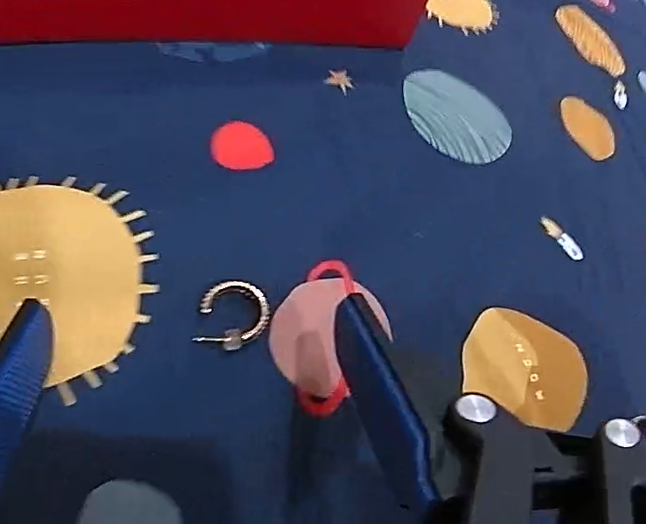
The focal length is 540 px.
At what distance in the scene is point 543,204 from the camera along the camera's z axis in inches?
7.62

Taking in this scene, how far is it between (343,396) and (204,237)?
0.193ft

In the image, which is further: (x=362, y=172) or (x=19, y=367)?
(x=362, y=172)

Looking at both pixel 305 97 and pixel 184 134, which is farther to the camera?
pixel 305 97

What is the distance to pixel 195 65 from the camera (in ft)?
0.574

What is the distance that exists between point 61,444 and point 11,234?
0.195 feet

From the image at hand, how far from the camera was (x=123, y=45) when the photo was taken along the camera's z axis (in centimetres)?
17.0

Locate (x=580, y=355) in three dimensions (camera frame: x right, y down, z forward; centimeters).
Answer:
(8.9, 3.4, 16.8)

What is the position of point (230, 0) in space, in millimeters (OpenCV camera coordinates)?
(-29, -89, 166)

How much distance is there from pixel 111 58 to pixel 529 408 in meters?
0.181

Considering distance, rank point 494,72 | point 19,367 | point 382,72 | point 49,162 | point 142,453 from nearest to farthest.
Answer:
point 19,367
point 142,453
point 49,162
point 382,72
point 494,72

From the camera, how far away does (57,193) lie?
5.46 inches

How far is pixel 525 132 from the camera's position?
0.211 metres

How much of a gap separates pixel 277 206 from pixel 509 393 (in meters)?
0.092

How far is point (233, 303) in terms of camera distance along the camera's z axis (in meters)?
0.143

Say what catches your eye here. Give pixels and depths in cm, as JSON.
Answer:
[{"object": "red tray", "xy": [102, 6], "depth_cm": 15.4}]

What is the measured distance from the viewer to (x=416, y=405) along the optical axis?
0.088 meters

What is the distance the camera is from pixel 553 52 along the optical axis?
254 millimetres
